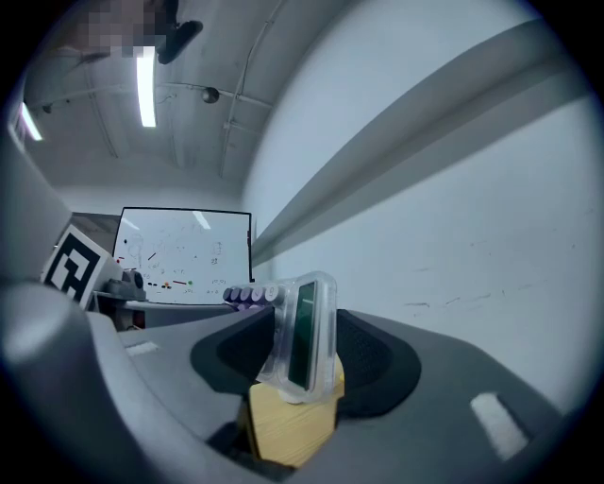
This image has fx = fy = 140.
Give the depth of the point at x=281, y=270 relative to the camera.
Looks like 105.0cm.
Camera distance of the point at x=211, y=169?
228.3cm from the camera.
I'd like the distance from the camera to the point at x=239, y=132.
It's roughly 156.6cm from the lens.
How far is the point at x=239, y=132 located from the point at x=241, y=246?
Looks like 162.4cm.
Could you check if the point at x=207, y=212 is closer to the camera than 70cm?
No.
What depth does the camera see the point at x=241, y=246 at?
Somewhere near 105.6cm.
